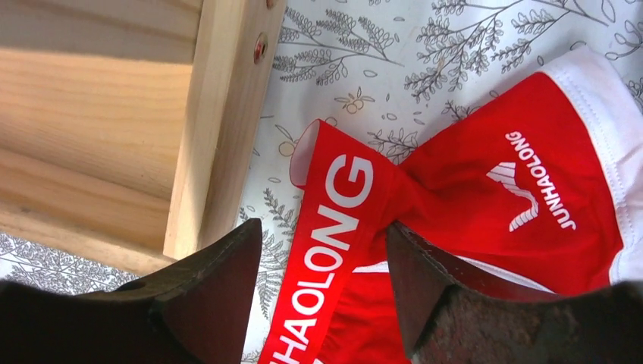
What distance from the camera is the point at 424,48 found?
155 mm

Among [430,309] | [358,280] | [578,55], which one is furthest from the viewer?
[358,280]

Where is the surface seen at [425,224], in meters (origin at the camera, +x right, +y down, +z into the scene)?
(0.052, 0.020, 0.170)

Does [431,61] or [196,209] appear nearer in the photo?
[196,209]

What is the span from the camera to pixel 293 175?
7.08 inches

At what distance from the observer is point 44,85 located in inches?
6.78

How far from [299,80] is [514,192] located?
0.12 meters

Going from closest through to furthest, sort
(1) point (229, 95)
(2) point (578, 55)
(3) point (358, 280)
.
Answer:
(1) point (229, 95) → (2) point (578, 55) → (3) point (358, 280)

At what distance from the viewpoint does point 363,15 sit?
0.15 m

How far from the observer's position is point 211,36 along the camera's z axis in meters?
0.11

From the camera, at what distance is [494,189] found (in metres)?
0.17

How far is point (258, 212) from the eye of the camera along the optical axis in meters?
0.19

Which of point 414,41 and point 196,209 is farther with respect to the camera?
point 414,41

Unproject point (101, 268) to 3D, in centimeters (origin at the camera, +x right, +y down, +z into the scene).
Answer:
(-14.6, 5.3, 21.2)

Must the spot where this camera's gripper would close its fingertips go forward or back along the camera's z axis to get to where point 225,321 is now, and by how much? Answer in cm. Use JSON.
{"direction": "back", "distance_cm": 5.3}

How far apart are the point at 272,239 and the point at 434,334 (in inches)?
4.98

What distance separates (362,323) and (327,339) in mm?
26

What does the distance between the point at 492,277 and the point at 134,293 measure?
8.1 cm

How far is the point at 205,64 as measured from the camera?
0.11 m

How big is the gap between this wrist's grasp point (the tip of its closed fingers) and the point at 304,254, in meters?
0.03

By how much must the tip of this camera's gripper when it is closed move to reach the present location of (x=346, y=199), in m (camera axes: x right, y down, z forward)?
(0.012, -0.010, 0.014)

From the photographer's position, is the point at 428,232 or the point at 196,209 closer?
the point at 196,209

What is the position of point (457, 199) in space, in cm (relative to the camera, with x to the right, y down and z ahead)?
(6.8, 0.7, 16.8)

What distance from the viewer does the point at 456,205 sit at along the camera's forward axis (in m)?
0.17

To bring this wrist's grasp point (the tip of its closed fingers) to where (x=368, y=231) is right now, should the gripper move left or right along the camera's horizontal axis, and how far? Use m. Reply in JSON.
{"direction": "right", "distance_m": 0.023}

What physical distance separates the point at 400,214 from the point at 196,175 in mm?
100
